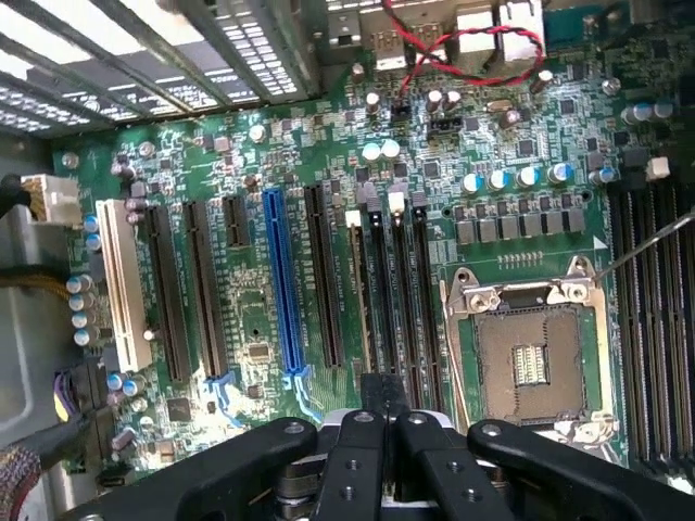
| the empty CPU socket @ column 529, row 359–the motherboard @ column 272, row 163 distance (cm) | 16.0 |
| measured distance the spot at pixel column 375, row 207 to the spot at pixel column 455, row 51 (cm) | 7.5 |
| depth to the motherboard @ column 272, row 163 (cm) | 21.3 |
| the spot at pixel column 379, row 245 camera range (cm) | 20.9 |
| depth of the empty CPU socket @ column 529, row 359 (cm) | 20.8 |
| the spot at pixel column 630, row 276 depth from viewpoint (cm) | 19.9 |
